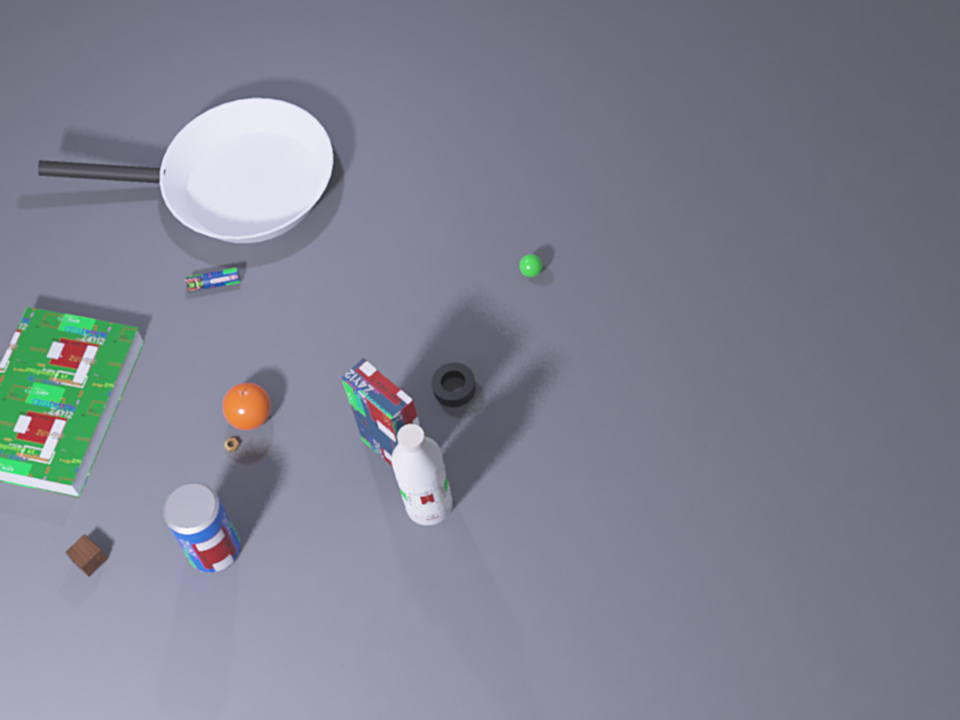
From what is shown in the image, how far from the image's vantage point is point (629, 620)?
1.926 m

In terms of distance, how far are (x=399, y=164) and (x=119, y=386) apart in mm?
496

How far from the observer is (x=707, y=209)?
2212mm

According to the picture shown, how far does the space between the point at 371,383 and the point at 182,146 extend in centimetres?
57.4

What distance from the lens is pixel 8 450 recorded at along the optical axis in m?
2.083

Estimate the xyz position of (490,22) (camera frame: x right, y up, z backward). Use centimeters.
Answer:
(1.5, 49.4, -241.7)

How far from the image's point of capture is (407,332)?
2157 mm

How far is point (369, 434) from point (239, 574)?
9.11 inches

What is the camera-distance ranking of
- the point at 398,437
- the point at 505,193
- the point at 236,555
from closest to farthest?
the point at 398,437, the point at 236,555, the point at 505,193

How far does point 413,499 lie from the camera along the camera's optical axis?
6.415 feet

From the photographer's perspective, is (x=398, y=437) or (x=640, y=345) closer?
(x=398, y=437)

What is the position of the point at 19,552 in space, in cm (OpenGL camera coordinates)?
(-57.1, -23.9, -204.6)

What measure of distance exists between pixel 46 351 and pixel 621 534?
0.787m

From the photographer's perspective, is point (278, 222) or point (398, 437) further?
point (278, 222)

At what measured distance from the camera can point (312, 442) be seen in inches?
82.15

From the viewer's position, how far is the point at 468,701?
1.894 metres

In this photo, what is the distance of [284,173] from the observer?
90.74 inches

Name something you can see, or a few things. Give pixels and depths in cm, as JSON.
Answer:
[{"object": "ball", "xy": [530, 265], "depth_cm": 216.0}, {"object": "bottle", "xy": [421, 476], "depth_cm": 190.5}]
